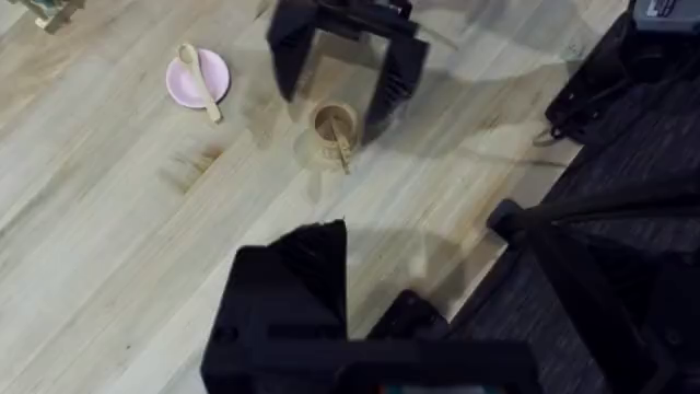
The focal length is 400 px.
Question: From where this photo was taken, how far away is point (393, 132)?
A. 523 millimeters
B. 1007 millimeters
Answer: A

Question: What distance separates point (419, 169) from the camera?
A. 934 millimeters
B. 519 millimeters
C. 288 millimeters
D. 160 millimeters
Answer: B

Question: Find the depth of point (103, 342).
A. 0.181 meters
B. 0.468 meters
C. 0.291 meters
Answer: B

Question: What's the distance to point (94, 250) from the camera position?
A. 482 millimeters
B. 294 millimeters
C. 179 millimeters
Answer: A

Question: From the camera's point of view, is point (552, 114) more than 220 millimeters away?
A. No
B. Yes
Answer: B

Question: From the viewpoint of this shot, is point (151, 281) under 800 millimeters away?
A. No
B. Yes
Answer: B

